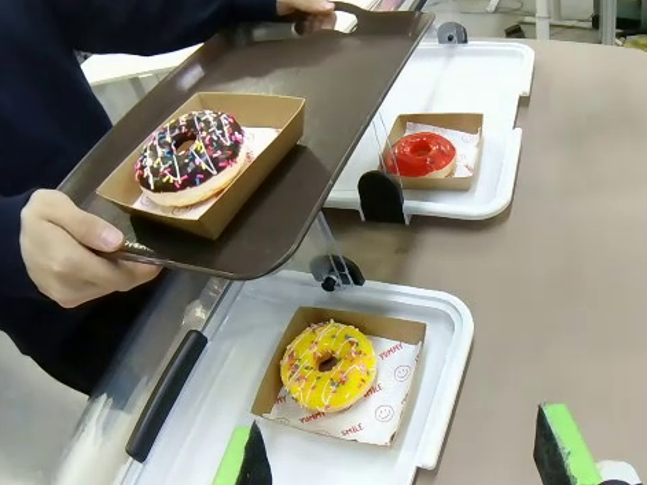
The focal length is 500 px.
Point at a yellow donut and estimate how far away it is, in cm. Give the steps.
Position in the image: (328, 363)
Edge pixels: (296, 400), (362, 334)
Size in pixels = √((362 − 296)² + (400 − 334)²) = 93 px
True size ≈ 9.0 cm
Distance = focal length × true size ÷ size in pixels = 500 × 9.0 ÷ 93 = 48.4 cm
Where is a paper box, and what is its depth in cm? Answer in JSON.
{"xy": [371, 421], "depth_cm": 45.1}
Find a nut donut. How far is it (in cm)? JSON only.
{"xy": [198, 153], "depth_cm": 34.6}
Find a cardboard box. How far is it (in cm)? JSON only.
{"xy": [274, 111], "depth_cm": 39.7}
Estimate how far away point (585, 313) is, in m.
0.492
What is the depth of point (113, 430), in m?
0.470
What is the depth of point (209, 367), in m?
0.523
